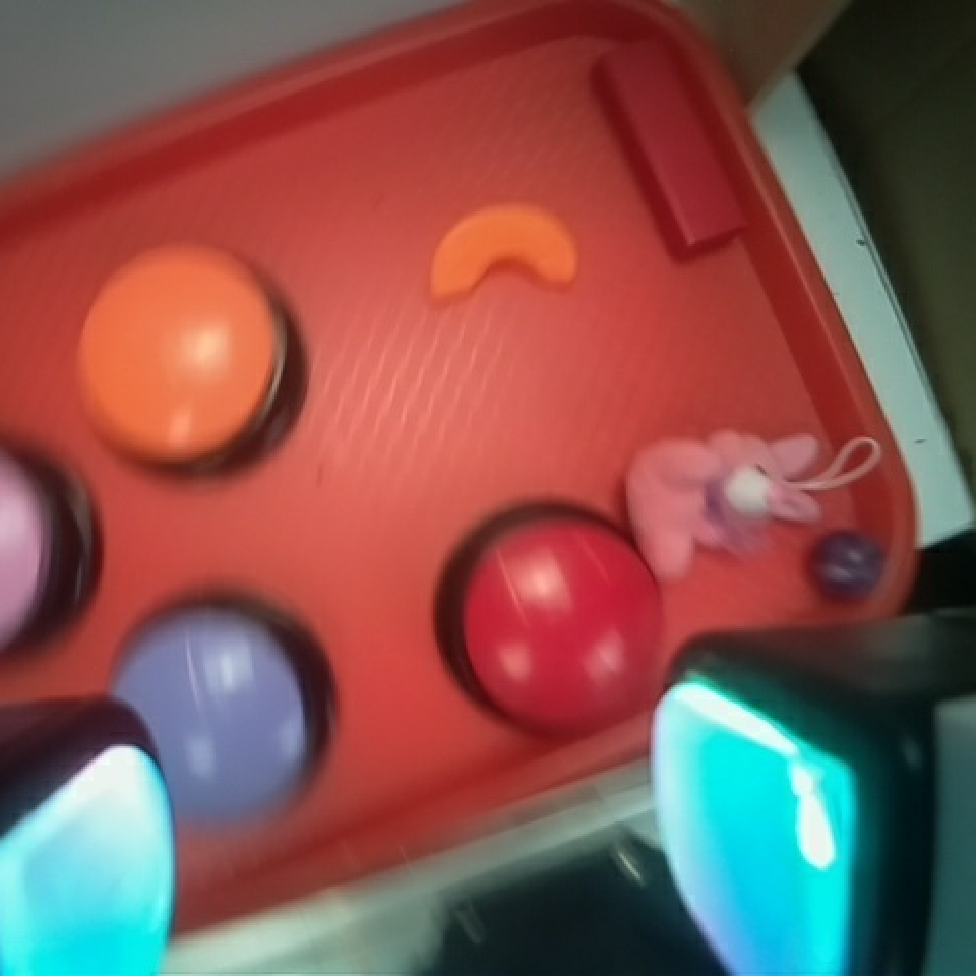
### the orange button located at column 181, row 340 how wide
0.076 meters.

### Length of the straight line joining the orange crescent located at column 521, row 234 and the orange button located at column 181, row 340?
0.142 meters.

